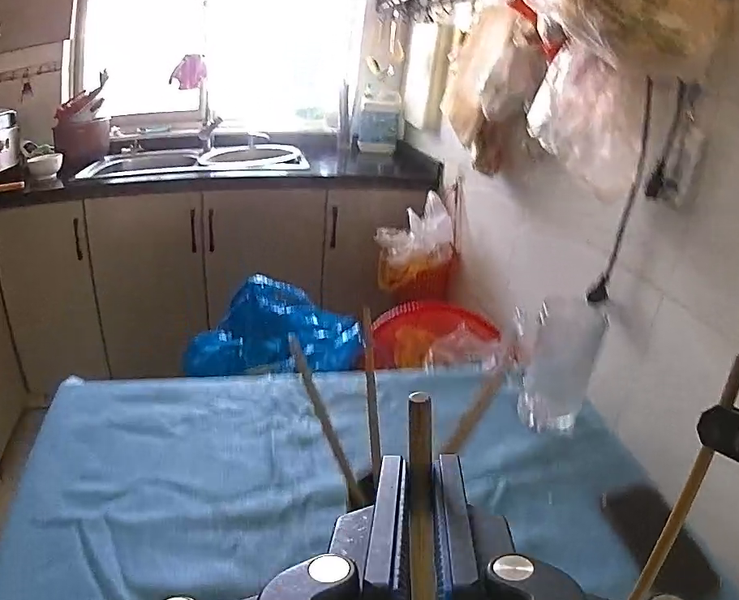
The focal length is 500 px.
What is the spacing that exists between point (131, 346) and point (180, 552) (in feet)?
4.206

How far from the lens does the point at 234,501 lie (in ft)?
1.451

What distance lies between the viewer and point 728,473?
503mm

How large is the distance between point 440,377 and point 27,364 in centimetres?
151.4

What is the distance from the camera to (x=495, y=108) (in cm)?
93.6

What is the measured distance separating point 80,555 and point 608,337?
2.643 feet

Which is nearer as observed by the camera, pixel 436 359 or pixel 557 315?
pixel 557 315

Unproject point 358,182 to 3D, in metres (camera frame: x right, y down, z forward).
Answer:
(-0.035, -0.349, 1.452)

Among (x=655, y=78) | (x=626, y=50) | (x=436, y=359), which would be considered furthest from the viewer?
(x=436, y=359)

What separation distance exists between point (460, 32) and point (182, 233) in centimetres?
98.4

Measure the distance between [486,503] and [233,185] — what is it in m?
1.173

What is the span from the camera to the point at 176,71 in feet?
4.836

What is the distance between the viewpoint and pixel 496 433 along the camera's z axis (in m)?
0.569

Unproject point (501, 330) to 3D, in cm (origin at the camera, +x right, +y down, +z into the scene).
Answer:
(30.9, 7.0, 114.1)

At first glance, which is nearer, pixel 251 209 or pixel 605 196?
pixel 605 196

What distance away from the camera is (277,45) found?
5.842 feet

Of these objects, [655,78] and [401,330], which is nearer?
[655,78]

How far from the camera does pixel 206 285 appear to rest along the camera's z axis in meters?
1.478

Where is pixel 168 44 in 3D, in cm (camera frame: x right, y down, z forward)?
(-81.2, -101.7, 167.8)

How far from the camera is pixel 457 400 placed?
623 mm

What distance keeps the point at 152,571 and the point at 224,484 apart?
12.4cm

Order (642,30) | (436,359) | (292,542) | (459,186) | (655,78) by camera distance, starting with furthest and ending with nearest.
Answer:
1. (459,186)
2. (436,359)
3. (655,78)
4. (642,30)
5. (292,542)

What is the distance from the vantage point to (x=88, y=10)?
1.512 metres
